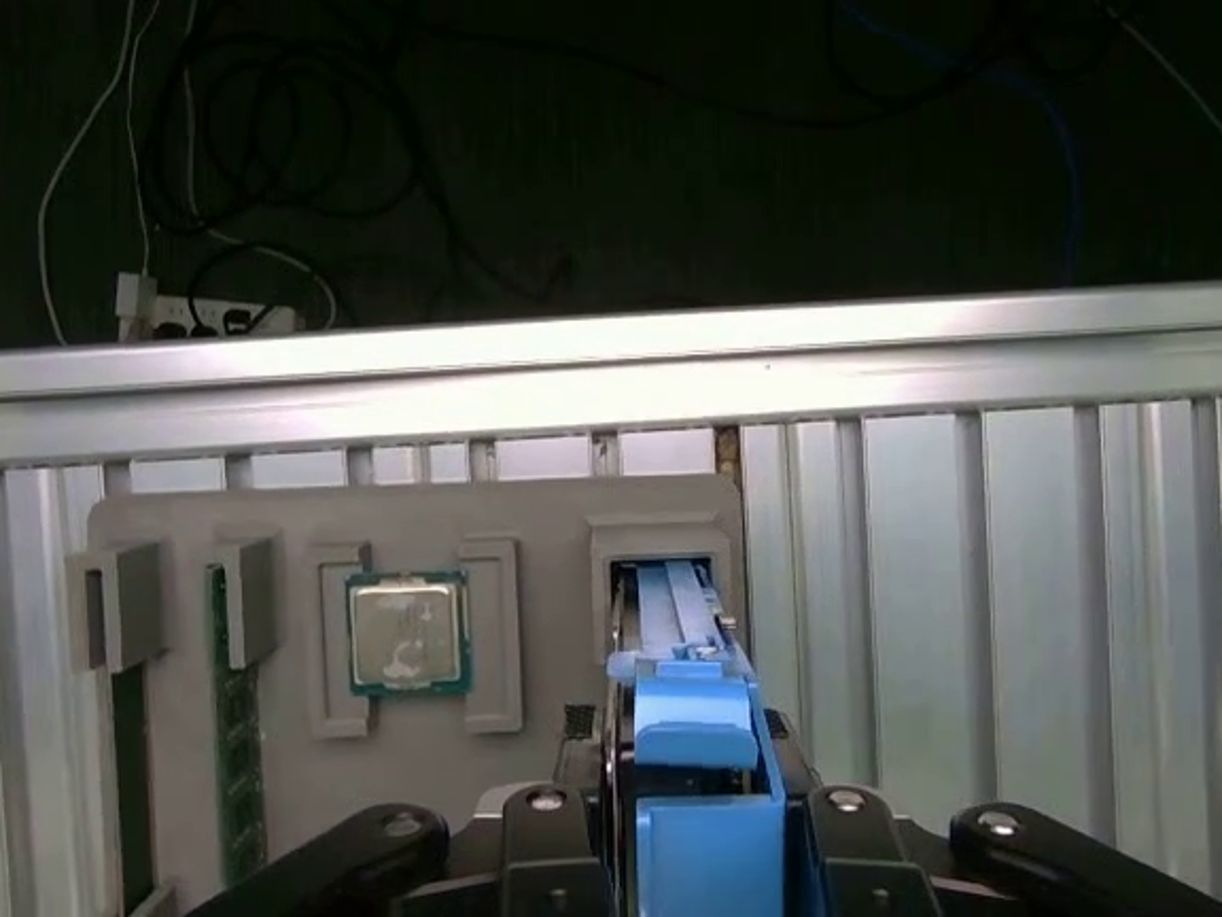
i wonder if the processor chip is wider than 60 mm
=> No.
